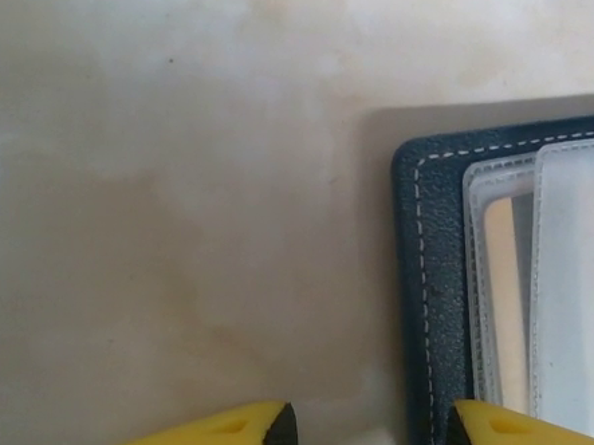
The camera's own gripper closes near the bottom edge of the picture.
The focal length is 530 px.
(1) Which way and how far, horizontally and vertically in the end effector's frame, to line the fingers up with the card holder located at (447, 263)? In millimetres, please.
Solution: right 14 mm; up 24 mm
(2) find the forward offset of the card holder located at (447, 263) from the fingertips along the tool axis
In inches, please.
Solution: 0.6 in
